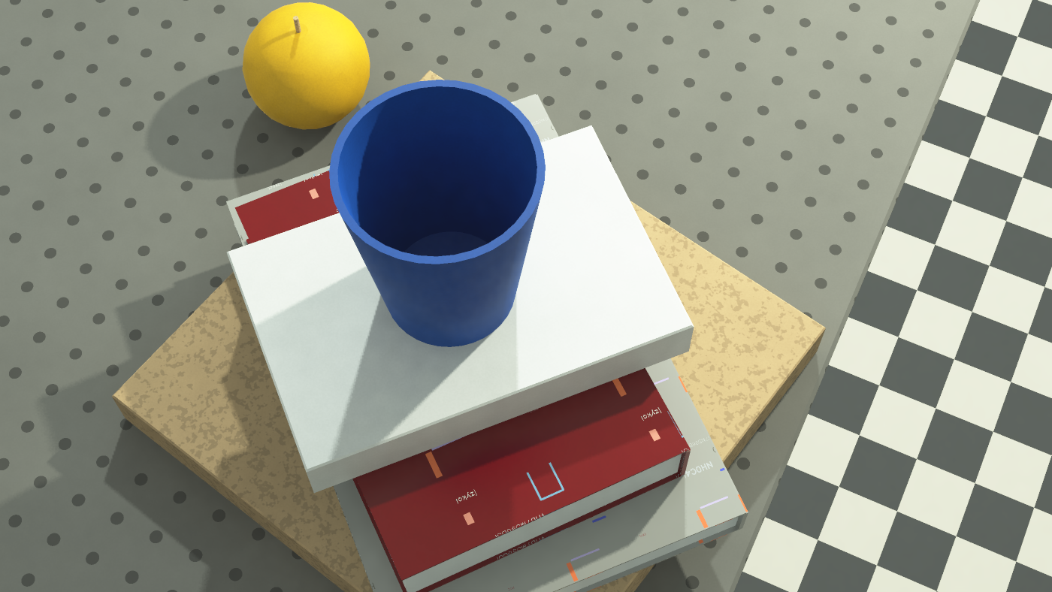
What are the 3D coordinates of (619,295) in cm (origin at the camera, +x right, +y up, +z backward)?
(3.8, 0.0, -62.6)

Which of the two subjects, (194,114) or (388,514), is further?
(194,114)

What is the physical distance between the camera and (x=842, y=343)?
151.0 cm

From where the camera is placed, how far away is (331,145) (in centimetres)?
78.2

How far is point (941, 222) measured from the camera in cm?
157.2

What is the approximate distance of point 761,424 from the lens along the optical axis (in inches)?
27.95

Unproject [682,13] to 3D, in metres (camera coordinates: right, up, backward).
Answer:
(0.083, 0.151, -0.819)

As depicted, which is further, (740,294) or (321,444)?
(740,294)

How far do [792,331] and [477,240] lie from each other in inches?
6.40

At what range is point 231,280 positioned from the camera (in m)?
0.716

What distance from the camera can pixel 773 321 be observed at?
70.5 centimetres

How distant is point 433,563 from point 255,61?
0.917 ft

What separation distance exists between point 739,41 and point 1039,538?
793 mm

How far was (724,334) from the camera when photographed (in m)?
0.702

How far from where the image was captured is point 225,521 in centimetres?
69.2

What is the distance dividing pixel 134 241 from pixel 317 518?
0.609ft

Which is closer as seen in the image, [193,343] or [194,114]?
[193,343]
